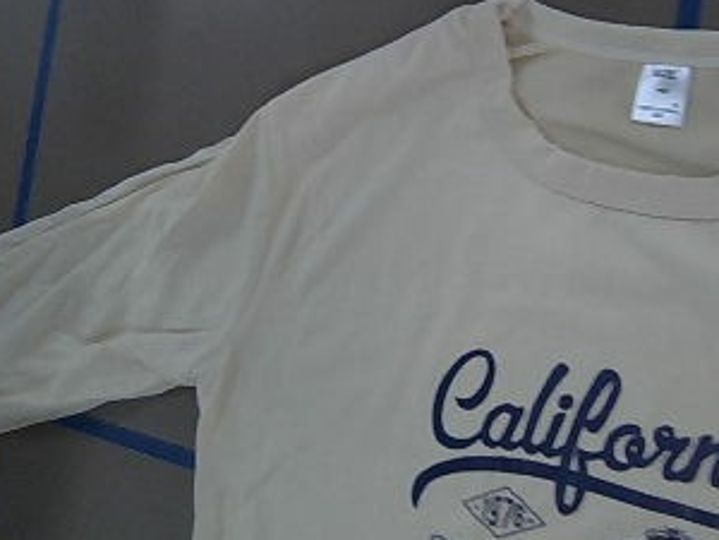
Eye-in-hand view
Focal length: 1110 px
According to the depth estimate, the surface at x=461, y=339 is 512 mm from the camera.
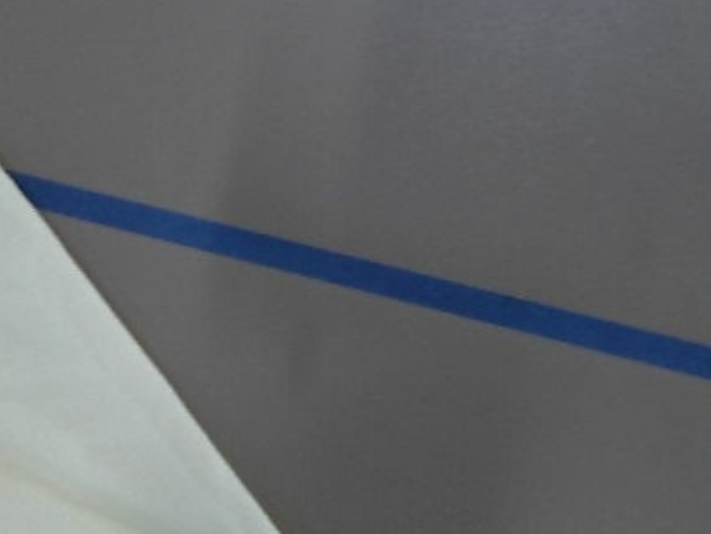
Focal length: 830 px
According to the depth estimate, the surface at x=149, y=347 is 268 mm from the camera.
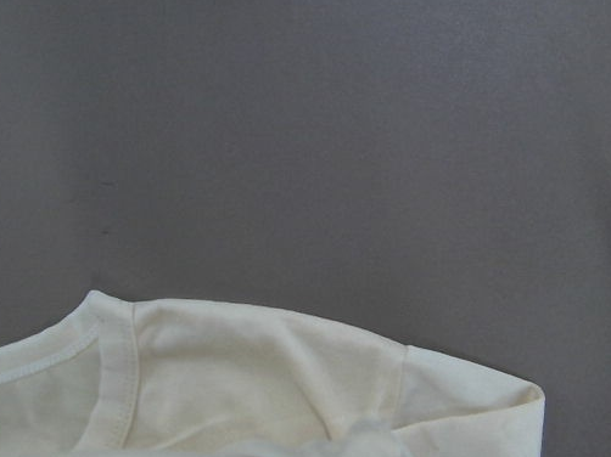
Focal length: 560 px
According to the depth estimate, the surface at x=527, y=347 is 218 mm from the camera.
